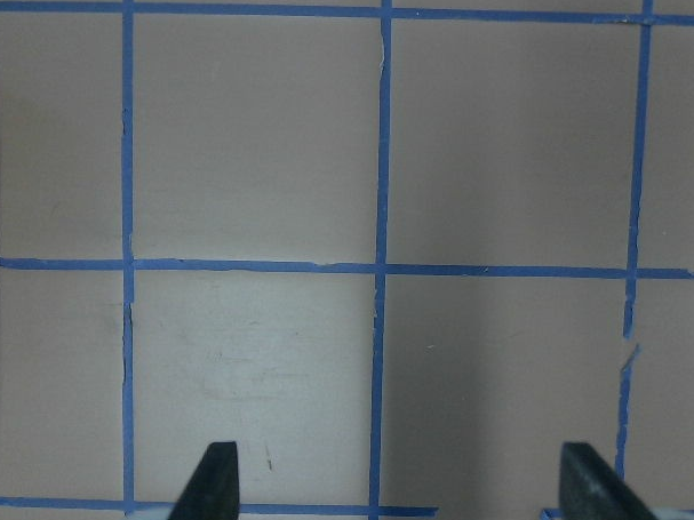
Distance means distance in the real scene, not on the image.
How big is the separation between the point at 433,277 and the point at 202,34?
31.2 centimetres

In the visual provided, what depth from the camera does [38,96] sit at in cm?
49.6

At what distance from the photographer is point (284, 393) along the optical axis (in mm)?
512

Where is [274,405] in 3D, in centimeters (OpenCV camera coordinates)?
(-7.0, 14.1, 51.2)

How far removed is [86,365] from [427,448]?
1.111 ft

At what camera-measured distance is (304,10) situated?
0.490 meters

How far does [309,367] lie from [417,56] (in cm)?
31.1

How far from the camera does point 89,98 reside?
1.629ft

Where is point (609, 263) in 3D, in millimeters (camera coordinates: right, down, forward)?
(251, 3, 501)

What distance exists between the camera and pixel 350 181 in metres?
0.499

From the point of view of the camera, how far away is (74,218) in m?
0.503

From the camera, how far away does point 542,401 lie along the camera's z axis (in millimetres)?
510

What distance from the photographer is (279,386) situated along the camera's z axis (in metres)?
0.511

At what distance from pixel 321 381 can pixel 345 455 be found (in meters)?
0.077

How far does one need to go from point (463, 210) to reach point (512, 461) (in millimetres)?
249

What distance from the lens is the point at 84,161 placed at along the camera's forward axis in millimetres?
500

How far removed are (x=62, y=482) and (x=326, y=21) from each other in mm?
511

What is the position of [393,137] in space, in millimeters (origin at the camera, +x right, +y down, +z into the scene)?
(44, -115, 496)
